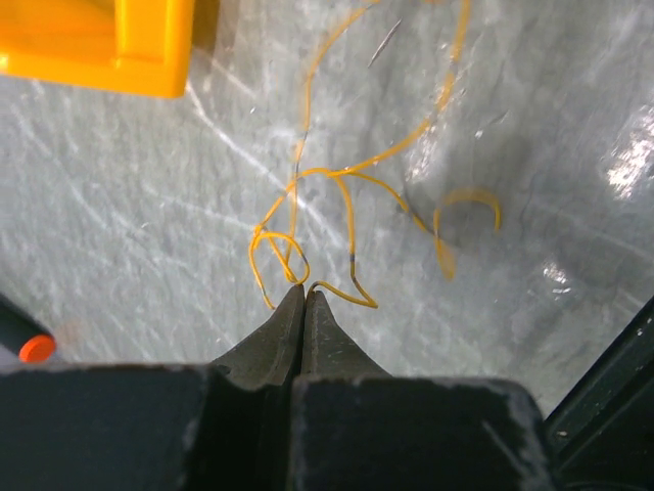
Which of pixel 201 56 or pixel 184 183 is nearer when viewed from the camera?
pixel 201 56

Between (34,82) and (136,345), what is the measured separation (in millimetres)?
220

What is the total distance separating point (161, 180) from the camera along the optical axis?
251 millimetres

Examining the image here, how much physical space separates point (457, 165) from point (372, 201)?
42 millimetres

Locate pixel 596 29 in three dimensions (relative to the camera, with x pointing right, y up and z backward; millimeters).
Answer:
(85, 69, -124)

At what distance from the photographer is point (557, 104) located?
0.14 meters

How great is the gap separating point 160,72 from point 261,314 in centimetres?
14.8

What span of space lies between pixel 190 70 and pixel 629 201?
0.669ft

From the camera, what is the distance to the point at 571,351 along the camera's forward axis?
16.8 centimetres

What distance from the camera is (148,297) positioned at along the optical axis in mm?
313

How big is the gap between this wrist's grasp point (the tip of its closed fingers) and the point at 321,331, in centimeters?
5.2

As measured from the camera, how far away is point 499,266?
16.9 cm

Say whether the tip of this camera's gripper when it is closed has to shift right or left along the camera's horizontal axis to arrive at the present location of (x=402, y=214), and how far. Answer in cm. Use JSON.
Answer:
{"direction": "right", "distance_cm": 4.0}

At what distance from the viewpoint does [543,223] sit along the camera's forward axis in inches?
6.07

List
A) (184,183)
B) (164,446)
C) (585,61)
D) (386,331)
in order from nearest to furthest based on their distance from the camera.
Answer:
(164,446)
(585,61)
(386,331)
(184,183)

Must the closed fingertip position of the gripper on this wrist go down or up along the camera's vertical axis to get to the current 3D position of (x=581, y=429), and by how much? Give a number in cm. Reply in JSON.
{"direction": "down", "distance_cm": 6.4}

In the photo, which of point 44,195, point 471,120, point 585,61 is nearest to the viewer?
point 585,61

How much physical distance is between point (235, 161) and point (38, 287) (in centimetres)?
33.1

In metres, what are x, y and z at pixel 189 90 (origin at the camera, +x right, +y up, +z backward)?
(-0.073, 0.084, -0.213)

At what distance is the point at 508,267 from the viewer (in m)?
0.17

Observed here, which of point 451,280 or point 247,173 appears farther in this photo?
point 247,173

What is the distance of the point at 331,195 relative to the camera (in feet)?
0.64

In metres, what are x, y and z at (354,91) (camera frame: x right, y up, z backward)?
(0.012, 0.066, -0.169)

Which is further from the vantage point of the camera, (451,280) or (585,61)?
(451,280)

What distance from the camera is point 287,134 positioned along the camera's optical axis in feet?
0.64

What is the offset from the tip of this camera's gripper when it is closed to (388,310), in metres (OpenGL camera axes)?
(0.038, -0.014, -0.056)

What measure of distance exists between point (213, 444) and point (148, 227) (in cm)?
26.6
